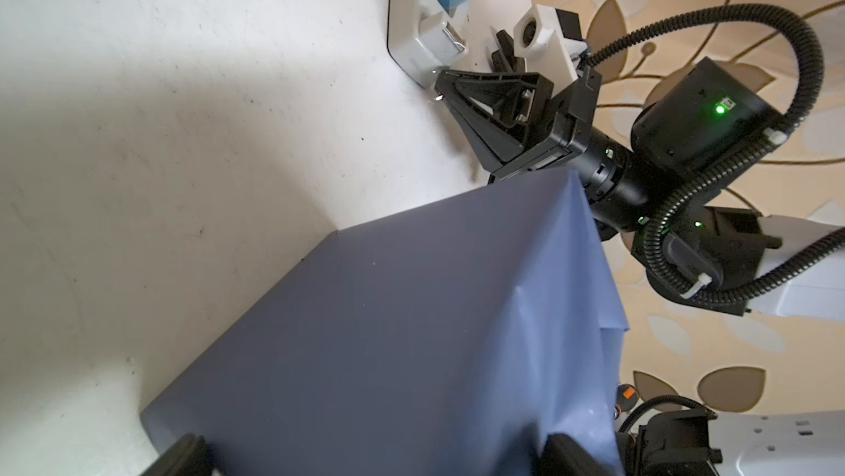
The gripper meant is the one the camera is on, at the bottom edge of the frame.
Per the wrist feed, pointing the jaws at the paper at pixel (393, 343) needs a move up.
